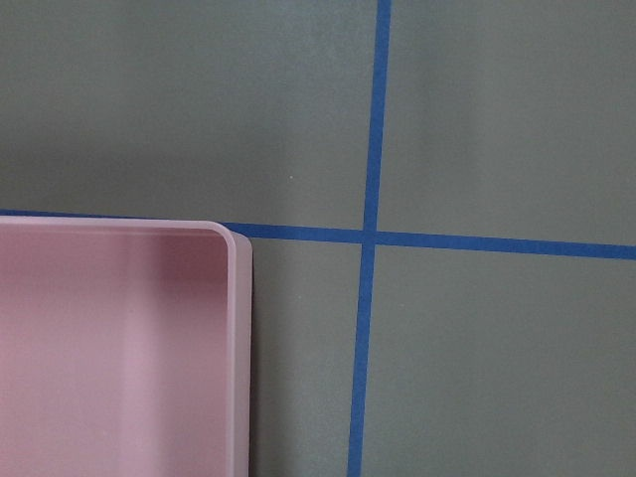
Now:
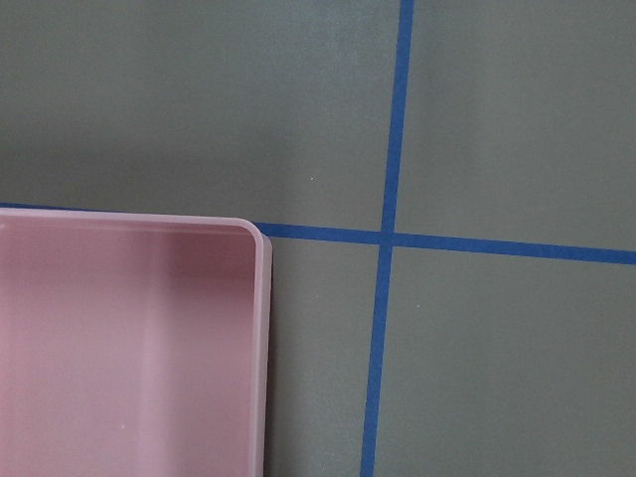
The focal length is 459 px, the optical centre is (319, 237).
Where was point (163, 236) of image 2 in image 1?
[140, 239]
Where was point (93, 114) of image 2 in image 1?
[66, 116]
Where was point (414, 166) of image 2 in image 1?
[396, 162]
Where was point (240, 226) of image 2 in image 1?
[209, 228]
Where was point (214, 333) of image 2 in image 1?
[195, 337]
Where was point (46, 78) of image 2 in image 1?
[16, 79]
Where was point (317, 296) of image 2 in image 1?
[299, 297]
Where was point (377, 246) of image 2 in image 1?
[359, 245]
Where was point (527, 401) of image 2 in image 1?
[515, 400]
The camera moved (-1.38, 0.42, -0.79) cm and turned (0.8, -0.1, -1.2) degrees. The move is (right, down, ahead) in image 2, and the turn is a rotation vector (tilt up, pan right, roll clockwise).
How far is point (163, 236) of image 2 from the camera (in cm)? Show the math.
In image 1: (140, 239)
Lens distortion: small
Without the rotation = (140, 239) rotated by (-0.8, 0.1, 1.2) degrees = (141, 242)
Shift in x = 141 - 163 = -22 px
Pixels from centre = 141 - 319 = -178 px
Depth = (focal length * move right - pixels from centre * move ahead) / shift = (459 * (-1.38) - (-178) * (-0.79)) / (-22) = (-633.42 - 140.62) / (-22) = -774.04 / (-22) = 35.2 cm
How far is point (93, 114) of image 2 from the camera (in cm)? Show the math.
In image 1: (66, 116)
Lens distortion: small
Without the rotation = (66, 116) rotated by (-0.8, 0.1, 1.2) degrees = (70, 118)
Shift in x = 70 - 93 = -23 px
Pixels from centre = 70 - 319 = -249 px
Depth = (focal length * move right - pixels from centre * move ahead) / shift = (459 * (-1.38) - (-249) * (-0.79)) / (-23) = (-633.42 - 196.71) / (-23) = -830.13 / (-23) = 36.1 cm
